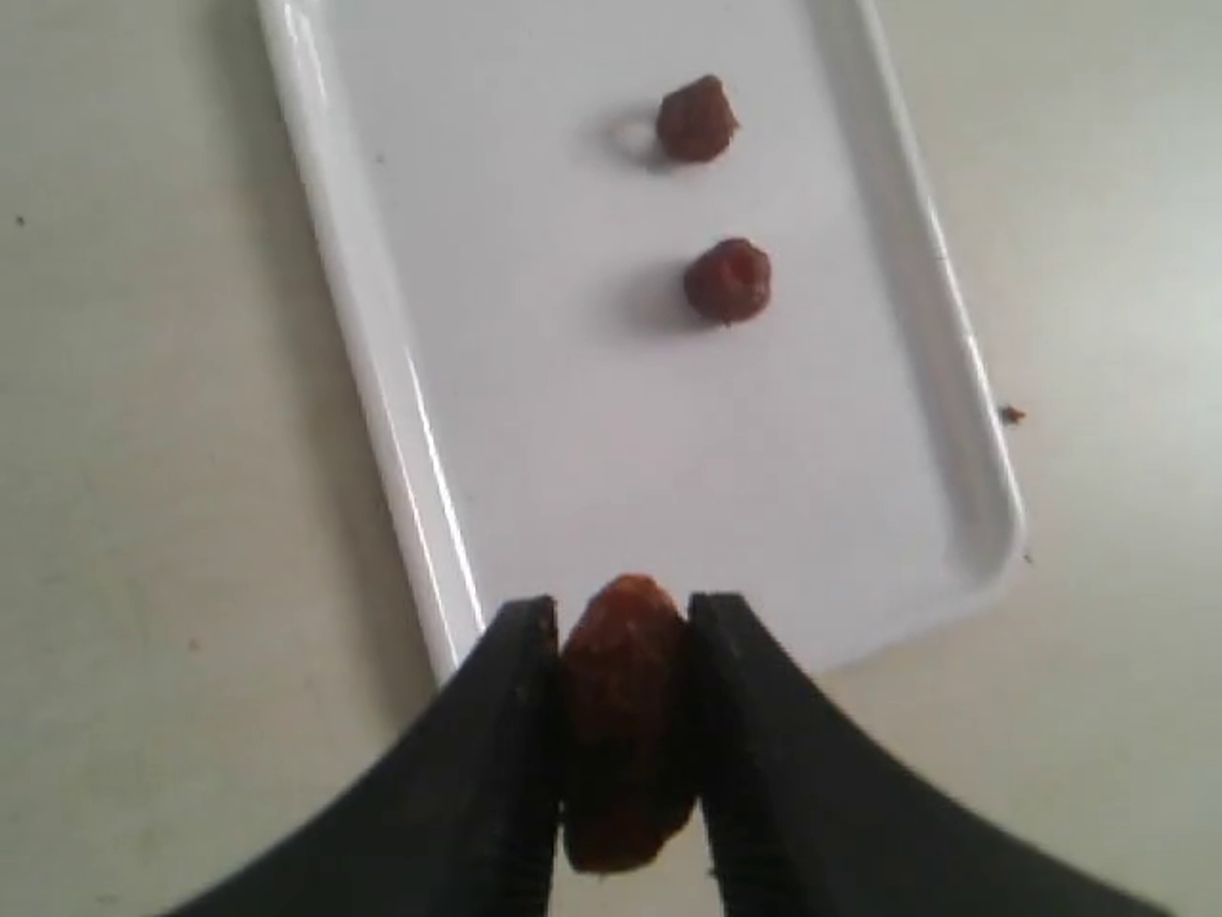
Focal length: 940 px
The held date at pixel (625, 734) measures 0.6 in across.
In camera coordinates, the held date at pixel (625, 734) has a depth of 4.0 in.
